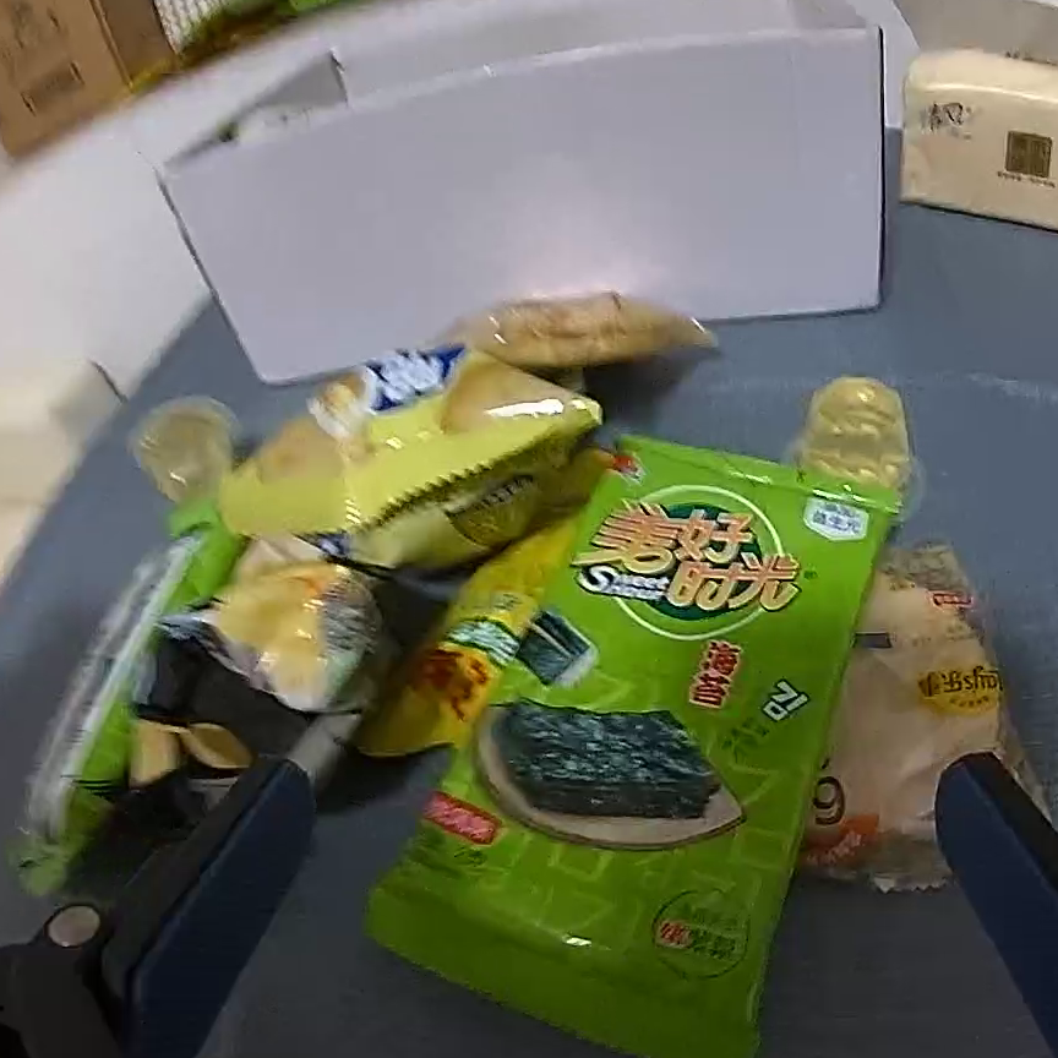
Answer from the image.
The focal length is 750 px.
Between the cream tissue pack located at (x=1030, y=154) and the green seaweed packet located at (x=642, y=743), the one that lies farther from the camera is the cream tissue pack.
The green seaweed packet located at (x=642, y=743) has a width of 3 in.
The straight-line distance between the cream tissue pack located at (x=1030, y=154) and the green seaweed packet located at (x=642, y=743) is 13 in.
